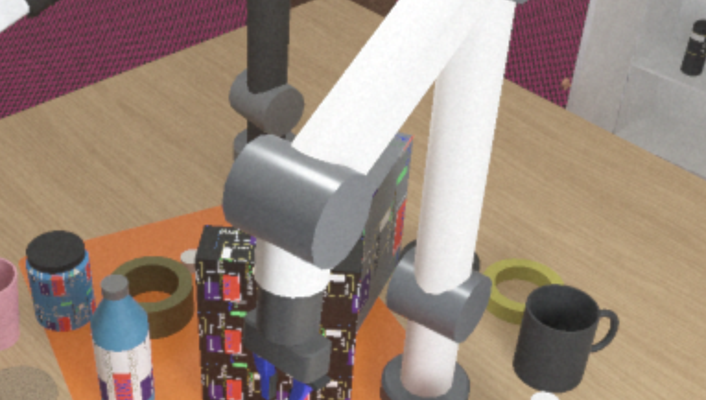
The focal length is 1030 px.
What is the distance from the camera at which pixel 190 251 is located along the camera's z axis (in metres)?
1.42

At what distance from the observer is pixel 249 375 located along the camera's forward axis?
3.892ft

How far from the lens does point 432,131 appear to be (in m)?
1.01

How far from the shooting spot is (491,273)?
141.3cm

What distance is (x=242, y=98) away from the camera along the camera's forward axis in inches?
61.48

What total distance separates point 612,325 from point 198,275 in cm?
52.0

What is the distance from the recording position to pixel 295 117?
1.58 meters

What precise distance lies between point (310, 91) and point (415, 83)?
100.1cm

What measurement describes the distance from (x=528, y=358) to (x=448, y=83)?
0.44 metres

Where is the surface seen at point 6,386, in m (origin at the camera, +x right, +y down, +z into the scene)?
(-0.423, 0.226, 1.218)

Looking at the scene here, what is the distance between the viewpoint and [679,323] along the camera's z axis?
1.39 meters

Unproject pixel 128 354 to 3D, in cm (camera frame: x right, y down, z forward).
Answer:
(-25.3, 17.4, 113.7)

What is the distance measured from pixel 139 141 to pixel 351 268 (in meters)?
0.70

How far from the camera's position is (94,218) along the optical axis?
150.1 centimetres
